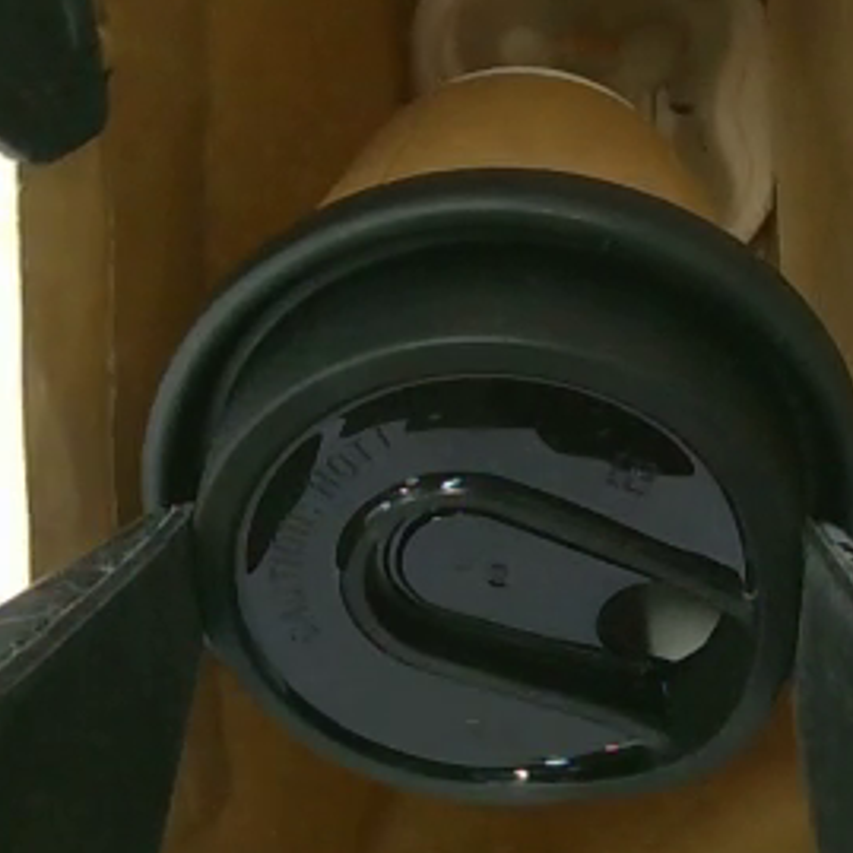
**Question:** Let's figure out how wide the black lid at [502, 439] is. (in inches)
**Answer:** I'd put it at 2.9 in.

